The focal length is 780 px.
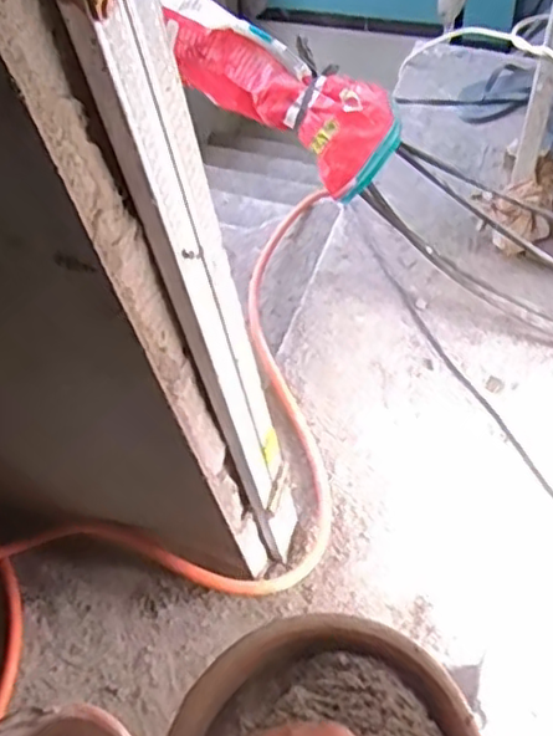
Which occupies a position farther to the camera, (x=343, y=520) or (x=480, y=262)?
(x=480, y=262)

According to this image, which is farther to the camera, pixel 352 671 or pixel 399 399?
pixel 399 399

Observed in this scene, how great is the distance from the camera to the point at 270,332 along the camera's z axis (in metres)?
1.71

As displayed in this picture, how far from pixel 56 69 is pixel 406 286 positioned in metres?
1.13

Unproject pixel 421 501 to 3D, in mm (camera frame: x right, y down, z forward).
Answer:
(242, 220, 1301)

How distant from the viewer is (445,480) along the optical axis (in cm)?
131.8

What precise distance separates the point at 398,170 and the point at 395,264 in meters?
0.26

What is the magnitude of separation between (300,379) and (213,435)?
1.969 ft

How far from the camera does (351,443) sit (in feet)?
4.41

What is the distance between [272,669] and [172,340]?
0.933 feet

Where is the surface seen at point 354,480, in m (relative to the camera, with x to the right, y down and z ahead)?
(0.132, 0.187, 1.317)

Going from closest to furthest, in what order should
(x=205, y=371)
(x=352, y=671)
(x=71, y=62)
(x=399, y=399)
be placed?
1. (x=71, y=62)
2. (x=352, y=671)
3. (x=205, y=371)
4. (x=399, y=399)

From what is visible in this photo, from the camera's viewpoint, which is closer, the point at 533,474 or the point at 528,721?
the point at 528,721

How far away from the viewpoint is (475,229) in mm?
1559

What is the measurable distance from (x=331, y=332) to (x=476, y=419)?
0.31 meters

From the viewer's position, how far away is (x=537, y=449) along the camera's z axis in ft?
4.37

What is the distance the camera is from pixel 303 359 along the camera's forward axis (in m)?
1.44

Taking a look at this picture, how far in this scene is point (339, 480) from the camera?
4.314 ft

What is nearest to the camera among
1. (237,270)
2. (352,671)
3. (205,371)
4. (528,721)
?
(352,671)

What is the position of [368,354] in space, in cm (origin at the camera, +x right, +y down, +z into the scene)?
(16.9, -2.5, 142.6)

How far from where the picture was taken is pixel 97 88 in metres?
0.46

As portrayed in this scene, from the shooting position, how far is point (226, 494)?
0.96 m

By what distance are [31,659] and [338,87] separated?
1021mm
